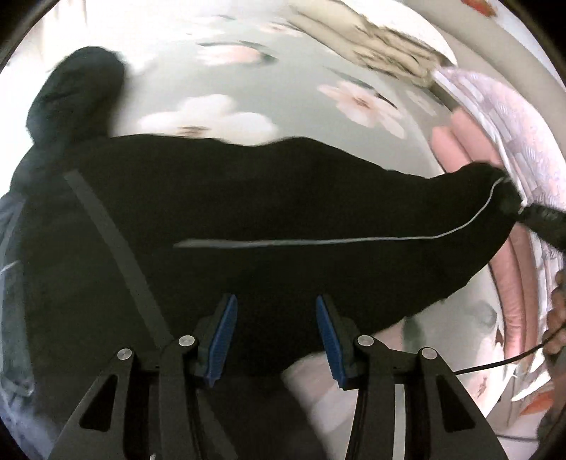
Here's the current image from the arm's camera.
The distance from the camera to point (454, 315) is 23.6 centimetres.
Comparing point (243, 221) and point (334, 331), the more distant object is point (243, 221).
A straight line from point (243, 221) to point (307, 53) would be 60.2 centimetres long.
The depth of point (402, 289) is 20.7 centimetres.
